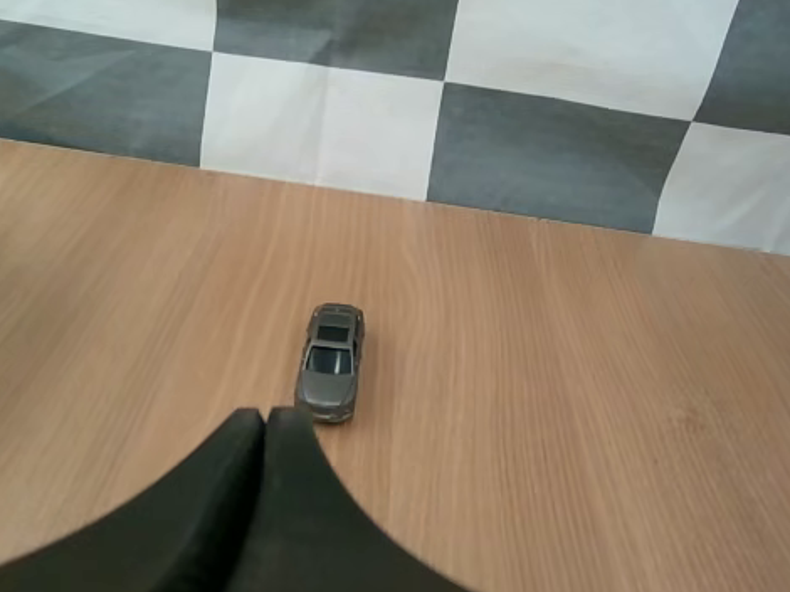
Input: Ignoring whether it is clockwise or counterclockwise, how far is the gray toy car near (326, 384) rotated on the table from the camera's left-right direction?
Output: 88°
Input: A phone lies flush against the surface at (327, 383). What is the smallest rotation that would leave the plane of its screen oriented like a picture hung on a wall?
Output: 76°
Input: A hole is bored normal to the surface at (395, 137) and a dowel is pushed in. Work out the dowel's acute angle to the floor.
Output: 22°
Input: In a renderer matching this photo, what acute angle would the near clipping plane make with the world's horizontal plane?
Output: 52°
